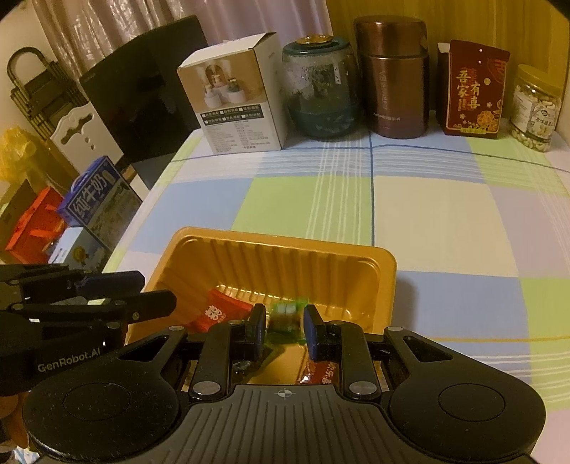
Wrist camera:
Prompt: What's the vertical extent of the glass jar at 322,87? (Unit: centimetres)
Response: 15.9 cm.

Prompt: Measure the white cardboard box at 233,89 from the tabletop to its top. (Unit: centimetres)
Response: 18.3 cm.

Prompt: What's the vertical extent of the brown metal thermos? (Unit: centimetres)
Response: 17.9 cm.

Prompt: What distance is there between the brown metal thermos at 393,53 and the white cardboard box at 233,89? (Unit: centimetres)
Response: 23.6 cm.

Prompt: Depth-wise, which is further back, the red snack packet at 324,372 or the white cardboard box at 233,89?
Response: The white cardboard box.

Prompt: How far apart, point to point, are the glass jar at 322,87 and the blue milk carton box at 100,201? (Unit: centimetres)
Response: 69.5 cm.

